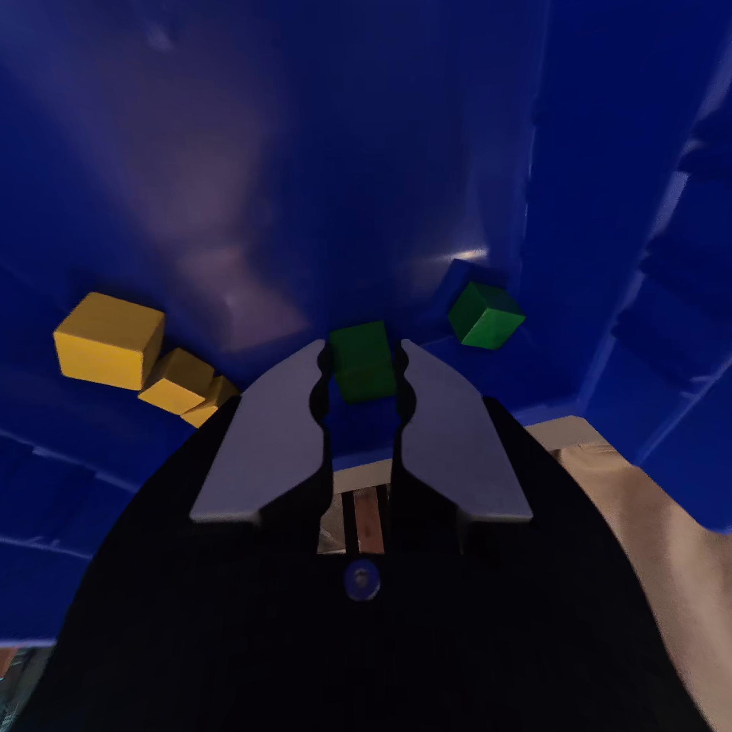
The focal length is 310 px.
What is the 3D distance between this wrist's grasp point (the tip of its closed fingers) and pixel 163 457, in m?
0.114

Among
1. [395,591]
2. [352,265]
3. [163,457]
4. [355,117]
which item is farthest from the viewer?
[163,457]

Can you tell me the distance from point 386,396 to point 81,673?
113 millimetres

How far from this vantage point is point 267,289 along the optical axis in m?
0.127

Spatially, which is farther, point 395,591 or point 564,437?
point 564,437

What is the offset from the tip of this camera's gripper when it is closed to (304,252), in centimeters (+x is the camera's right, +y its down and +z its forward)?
(-2.2, -3.4, -2.6)

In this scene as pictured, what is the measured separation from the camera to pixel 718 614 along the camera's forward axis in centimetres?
30.9

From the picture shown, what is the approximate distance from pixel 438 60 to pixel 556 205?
0.054 m

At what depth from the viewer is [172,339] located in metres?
0.140

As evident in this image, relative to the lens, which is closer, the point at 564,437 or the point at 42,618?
the point at 42,618

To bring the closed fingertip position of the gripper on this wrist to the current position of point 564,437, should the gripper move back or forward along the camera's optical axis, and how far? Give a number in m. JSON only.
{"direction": "forward", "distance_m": 0.120}

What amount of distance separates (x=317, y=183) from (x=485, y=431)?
0.305 feet

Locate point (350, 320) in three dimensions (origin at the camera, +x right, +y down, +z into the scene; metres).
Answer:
(-0.007, -0.021, 0.144)

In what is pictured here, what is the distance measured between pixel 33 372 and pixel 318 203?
118 mm

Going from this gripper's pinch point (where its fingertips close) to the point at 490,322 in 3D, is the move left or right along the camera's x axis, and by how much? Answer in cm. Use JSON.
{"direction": "right", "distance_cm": 5.2}

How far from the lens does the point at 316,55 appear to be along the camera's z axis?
8.0 cm

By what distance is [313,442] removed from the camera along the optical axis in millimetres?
78

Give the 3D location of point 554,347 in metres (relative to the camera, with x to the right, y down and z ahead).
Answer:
(0.078, -0.008, 0.128)

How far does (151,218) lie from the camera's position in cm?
10.3

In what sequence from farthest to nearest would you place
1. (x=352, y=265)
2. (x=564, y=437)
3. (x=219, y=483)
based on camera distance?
(x=564, y=437), (x=352, y=265), (x=219, y=483)

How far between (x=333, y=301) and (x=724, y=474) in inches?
5.18

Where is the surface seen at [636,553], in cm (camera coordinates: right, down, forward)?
(31.5, 21.8, 35.8)

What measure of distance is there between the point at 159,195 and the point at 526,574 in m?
0.138

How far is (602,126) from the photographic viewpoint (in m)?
0.074

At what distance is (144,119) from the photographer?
8.5 centimetres

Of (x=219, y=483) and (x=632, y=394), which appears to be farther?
(x=632, y=394)

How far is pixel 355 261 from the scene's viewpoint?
0.123 meters
